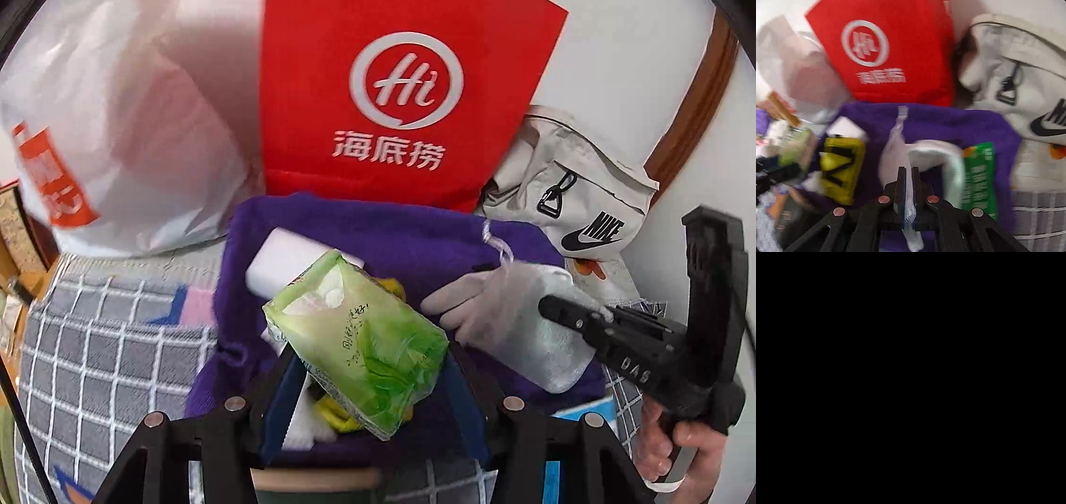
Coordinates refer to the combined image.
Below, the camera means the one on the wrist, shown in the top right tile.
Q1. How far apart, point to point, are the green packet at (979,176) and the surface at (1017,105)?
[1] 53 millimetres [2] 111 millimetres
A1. [2] 111 millimetres

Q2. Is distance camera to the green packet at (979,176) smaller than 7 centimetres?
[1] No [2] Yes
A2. [1] No

